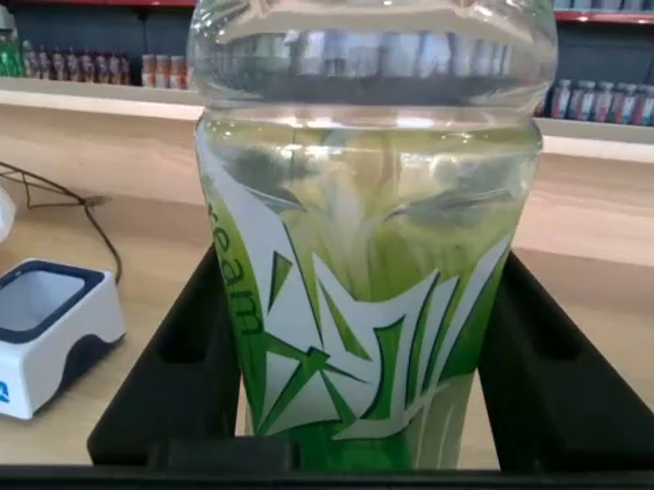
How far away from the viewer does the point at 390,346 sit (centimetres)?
About 8.0 cm.
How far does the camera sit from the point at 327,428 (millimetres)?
About 88 mm.
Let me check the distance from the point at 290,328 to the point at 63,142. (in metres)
About 0.801 m.
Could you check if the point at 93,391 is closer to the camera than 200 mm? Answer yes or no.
No.
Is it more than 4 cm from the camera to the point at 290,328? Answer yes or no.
Yes.
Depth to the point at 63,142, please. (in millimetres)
About 731 mm.
